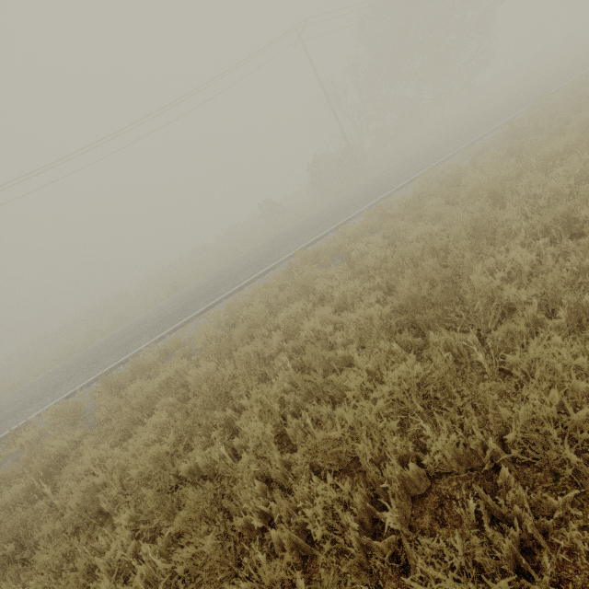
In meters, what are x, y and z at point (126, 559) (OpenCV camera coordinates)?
(-1.70, 2.68, 2.98)

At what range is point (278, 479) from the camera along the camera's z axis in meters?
2.98

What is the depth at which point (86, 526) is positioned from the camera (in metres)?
4.20

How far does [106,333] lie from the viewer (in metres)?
18.5

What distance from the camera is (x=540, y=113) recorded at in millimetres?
10305

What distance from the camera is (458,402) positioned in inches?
95.1

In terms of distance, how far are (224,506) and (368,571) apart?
5.27 feet

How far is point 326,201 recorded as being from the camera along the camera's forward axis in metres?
21.6

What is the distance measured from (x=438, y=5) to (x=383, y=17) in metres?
5.14

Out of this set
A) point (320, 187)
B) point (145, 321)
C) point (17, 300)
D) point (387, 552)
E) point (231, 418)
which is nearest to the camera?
point (387, 552)

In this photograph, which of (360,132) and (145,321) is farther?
(360,132)

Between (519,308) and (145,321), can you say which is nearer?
(519,308)

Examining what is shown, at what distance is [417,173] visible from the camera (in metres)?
13.2

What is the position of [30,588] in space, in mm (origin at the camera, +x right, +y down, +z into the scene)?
(-2967, 3309, 3314)

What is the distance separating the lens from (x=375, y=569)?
7.15 ft

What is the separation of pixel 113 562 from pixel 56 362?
2020 cm

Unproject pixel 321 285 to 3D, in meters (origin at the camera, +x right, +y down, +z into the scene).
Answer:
(0.59, -0.19, 6.41)

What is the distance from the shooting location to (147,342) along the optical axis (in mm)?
10500

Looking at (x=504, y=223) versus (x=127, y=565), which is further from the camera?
(x=504, y=223)

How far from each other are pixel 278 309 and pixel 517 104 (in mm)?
18557

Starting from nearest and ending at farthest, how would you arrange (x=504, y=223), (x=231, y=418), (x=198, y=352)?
(x=231, y=418) < (x=504, y=223) < (x=198, y=352)
